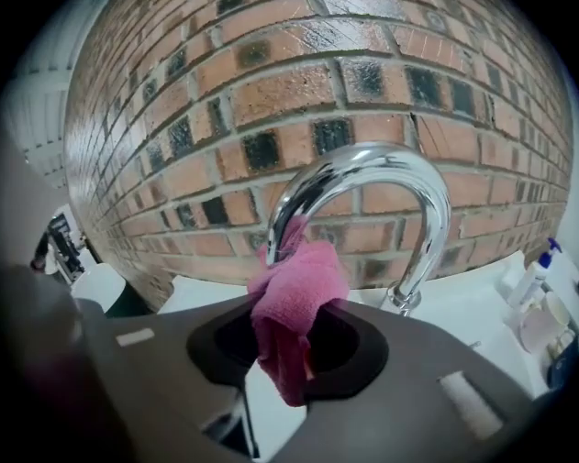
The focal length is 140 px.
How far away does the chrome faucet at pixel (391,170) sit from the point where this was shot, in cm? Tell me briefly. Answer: 5.6 cm.
